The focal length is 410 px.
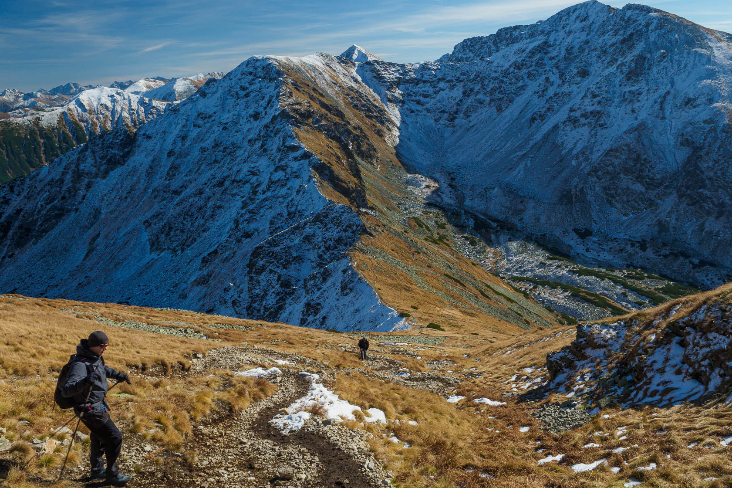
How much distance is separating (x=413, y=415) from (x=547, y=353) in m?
13.5

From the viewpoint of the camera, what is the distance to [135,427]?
12.5 meters

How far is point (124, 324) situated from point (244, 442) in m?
25.5

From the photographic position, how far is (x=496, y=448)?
48.9 feet

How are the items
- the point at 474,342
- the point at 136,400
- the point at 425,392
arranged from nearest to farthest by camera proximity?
the point at 136,400, the point at 425,392, the point at 474,342

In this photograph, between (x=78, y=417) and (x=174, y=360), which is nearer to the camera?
(x=78, y=417)

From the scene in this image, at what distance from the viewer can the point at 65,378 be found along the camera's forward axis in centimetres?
950

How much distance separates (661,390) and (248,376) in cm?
1832

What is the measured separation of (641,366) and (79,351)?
70.4 ft

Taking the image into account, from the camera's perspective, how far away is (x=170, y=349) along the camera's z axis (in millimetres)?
23329

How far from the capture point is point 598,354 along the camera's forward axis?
22.1 meters

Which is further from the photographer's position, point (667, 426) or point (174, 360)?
point (174, 360)

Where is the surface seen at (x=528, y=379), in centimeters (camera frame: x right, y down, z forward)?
(1032, 862, 2548)

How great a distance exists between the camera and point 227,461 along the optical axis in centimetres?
1239

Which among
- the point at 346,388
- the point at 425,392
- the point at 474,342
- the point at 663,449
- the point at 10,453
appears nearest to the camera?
the point at 10,453

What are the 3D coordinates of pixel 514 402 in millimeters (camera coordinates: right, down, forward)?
(8128, 8702, 22050)

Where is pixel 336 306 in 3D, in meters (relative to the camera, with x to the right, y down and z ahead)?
(-4.92, 10.84, 70.03)

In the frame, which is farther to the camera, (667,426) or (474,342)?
(474,342)

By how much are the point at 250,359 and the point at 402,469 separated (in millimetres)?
13747

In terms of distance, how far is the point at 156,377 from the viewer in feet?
60.4

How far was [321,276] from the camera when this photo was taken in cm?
7809

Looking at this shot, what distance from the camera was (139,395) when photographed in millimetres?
14935

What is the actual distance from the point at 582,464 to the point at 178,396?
13.9 metres
